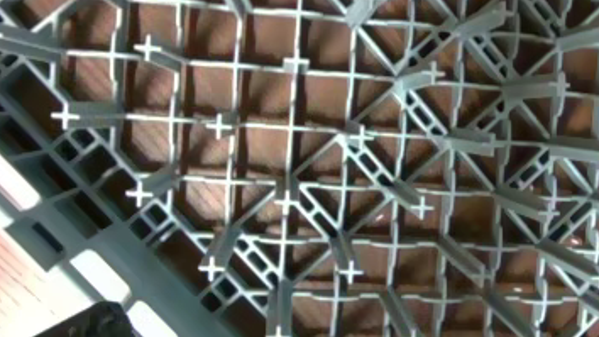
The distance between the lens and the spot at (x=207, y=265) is 14.3 inches.
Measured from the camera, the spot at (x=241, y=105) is 15.2 inches away.
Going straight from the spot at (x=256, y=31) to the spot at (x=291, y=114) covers 2.4 inches.
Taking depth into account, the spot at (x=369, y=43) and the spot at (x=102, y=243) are 8.3 inches apart.
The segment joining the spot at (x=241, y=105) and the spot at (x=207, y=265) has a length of 4.2 inches.
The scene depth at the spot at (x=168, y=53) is 13.1 inches.
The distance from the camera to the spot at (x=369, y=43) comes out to 14.7 inches.
